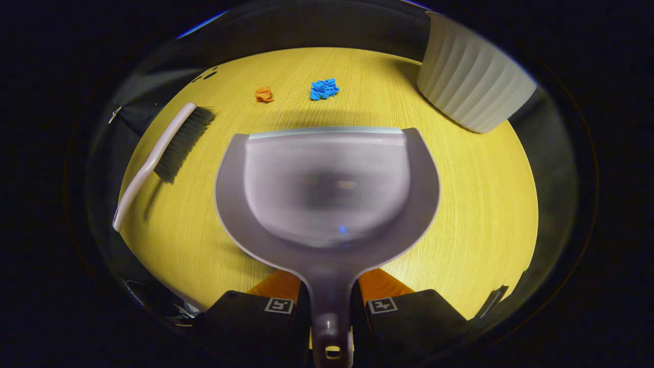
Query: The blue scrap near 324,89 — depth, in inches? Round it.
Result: 7 inches
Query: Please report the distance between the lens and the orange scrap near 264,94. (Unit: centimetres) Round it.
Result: 19 centimetres
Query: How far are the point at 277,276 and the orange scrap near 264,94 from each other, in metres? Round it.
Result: 0.25 metres
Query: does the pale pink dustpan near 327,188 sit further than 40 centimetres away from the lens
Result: no
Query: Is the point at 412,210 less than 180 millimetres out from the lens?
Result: yes
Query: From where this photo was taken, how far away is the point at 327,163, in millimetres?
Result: 160 millimetres
